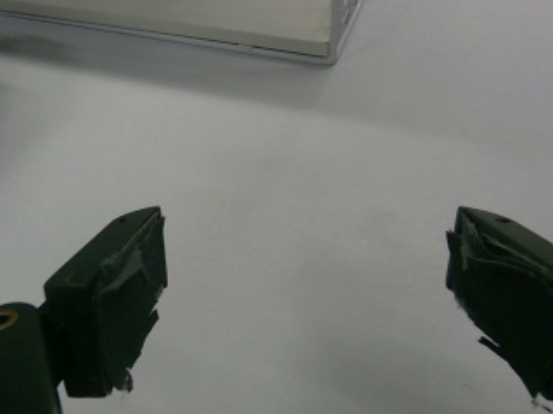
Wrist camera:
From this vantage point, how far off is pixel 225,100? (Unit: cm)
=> 22.6 cm
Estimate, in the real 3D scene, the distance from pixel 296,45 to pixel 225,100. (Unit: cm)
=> 5.6 cm
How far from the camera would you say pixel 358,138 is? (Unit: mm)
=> 203 mm
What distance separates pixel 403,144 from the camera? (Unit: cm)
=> 19.9 cm
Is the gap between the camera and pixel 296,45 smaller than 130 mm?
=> no
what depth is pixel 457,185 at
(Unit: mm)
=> 184 mm
